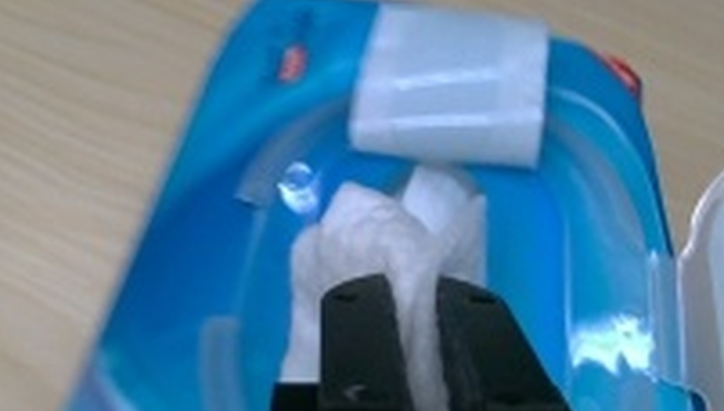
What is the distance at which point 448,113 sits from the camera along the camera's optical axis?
0.548 ft

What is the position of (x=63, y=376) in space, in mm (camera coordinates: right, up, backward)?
(-78, -45, -199)

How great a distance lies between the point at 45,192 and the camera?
0.24 meters

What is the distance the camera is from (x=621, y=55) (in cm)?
33.5

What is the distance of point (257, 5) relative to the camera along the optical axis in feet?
0.69

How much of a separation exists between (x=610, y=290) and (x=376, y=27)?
0.08 m

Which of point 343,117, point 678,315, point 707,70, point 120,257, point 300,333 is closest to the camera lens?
point 300,333

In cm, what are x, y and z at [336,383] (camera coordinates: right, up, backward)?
(-0.3, -1.8, -7.7)

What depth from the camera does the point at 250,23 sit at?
0.675 ft

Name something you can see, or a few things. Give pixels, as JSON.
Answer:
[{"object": "wipe", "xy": [383, 236]}]

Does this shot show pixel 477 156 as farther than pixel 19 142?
No

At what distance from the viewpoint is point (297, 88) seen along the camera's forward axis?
18.0 cm

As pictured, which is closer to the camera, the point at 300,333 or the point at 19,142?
the point at 300,333

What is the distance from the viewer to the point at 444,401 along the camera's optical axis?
8.5 centimetres

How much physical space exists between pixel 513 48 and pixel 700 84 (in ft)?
0.61

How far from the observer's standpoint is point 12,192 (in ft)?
0.79

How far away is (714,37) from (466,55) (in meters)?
0.23
